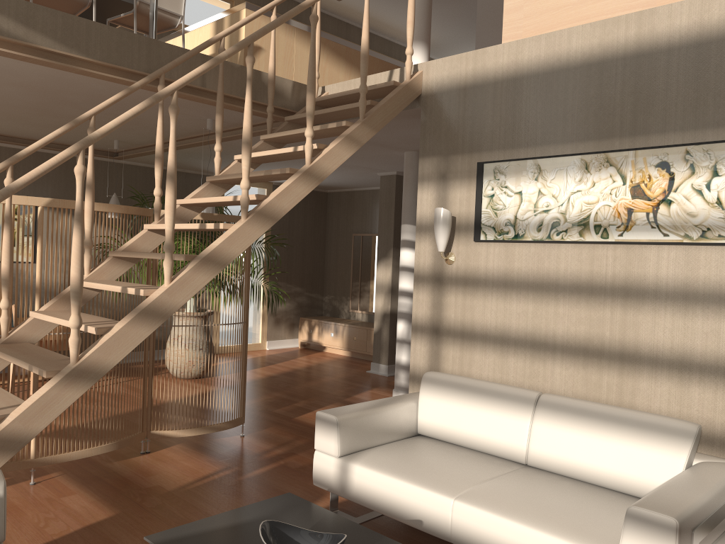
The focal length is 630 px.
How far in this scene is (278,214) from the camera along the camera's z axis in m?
3.39

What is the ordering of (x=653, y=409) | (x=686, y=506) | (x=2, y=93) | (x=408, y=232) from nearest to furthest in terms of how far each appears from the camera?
(x=686, y=506), (x=653, y=409), (x=2, y=93), (x=408, y=232)

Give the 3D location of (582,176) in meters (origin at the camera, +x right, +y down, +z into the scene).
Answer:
(1.19, -0.52, 3.41)

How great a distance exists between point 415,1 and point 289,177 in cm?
308

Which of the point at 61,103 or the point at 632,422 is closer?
the point at 632,422

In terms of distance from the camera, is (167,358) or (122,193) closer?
(167,358)

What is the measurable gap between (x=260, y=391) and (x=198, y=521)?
3.81m

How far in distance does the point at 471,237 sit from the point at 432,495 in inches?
67.9

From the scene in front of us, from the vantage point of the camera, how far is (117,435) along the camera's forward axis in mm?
3980

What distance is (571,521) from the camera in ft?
7.93

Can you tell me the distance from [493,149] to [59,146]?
512 cm

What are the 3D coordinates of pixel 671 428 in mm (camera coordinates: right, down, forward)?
(1318, 666, 2677)

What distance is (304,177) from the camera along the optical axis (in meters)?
3.51

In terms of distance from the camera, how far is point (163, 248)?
2.96 m

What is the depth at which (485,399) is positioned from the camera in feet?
10.8

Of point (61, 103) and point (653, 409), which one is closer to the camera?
point (653, 409)

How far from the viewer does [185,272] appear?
3008 mm

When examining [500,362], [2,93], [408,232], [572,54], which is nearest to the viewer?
[572,54]

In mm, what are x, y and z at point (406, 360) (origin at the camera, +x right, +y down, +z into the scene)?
(419, 835, 5950)

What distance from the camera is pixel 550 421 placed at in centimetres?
302

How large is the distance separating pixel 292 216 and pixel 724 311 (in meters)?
6.99

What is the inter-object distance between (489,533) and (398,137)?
3515mm

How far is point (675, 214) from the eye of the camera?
3.07 m
